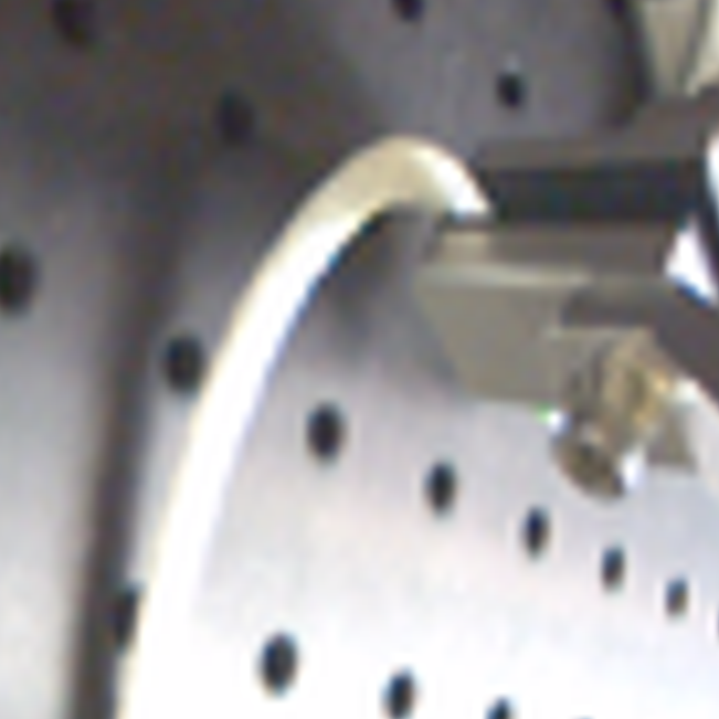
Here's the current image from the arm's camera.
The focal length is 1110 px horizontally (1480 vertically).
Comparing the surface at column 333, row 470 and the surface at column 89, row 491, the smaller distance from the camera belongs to the surface at column 89, row 491.
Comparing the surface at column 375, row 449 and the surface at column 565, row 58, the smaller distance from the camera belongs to the surface at column 375, row 449.
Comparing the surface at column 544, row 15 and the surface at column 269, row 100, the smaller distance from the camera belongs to the surface at column 269, row 100.
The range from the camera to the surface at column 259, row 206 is 14 cm.
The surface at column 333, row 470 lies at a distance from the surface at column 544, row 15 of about 7 cm.
